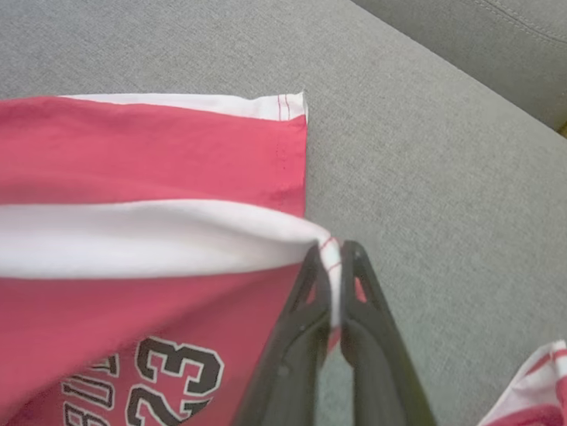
Distance from camera: which is greater, the point at x=329, y=140 or the point at x=436, y=383? -> the point at x=329, y=140
how far away is the point at x=425, y=12 from the camera in this shot
Measure in cm. A rough figure will do. -> 39 cm
Checking: how far is the point at x=111, y=102 from the point at x=147, y=420 (cm)? A rough figure will do. -> 18 cm
Kindly provide the distance between the point at x=425, y=12 and the point at x=74, y=395. Measure in cm. A rough figure will do. -> 43 cm
Give me the direct distance from the point at x=436, y=383 to the point at x=20, y=413. Measure in cm. A rough figure will do. -> 21 cm
Determine the additional camera distance of the point at x=111, y=102 over the point at x=74, y=395. Measure in cm. A rough figure will do. -> 6 cm
